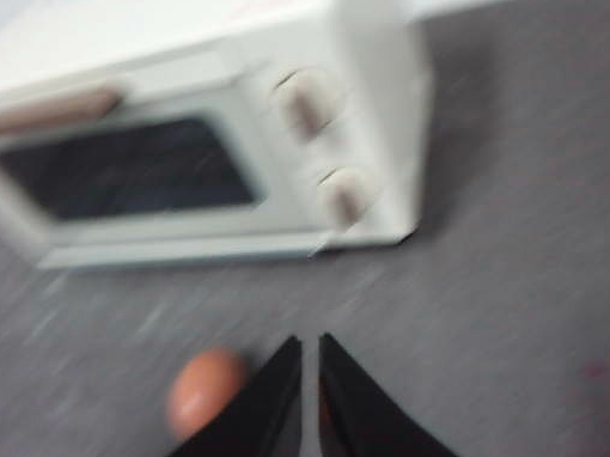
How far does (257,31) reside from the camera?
289 mm

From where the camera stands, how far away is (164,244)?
0.469 m

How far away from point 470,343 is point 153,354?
0.241 m

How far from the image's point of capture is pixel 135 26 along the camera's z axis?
1.174ft

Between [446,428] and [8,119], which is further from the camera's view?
[8,119]

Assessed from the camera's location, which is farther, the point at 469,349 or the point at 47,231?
the point at 47,231

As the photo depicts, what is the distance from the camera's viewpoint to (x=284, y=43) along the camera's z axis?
11.43 inches

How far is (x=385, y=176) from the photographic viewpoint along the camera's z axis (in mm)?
343

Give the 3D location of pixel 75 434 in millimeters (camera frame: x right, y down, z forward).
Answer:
(-167, 150, 397)

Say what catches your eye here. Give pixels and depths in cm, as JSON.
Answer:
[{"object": "egg", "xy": [205, 389], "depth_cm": 34.4}]

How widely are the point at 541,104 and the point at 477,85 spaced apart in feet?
0.240

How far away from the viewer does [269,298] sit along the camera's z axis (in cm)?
42.6

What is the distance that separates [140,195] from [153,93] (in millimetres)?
112

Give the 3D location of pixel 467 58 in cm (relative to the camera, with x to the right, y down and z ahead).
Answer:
(17.3, -18.2, 57.4)

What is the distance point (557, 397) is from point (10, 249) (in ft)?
1.893

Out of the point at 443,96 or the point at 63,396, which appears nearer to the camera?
the point at 63,396

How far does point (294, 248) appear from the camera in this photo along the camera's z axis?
420 mm

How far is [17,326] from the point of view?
51.2 cm
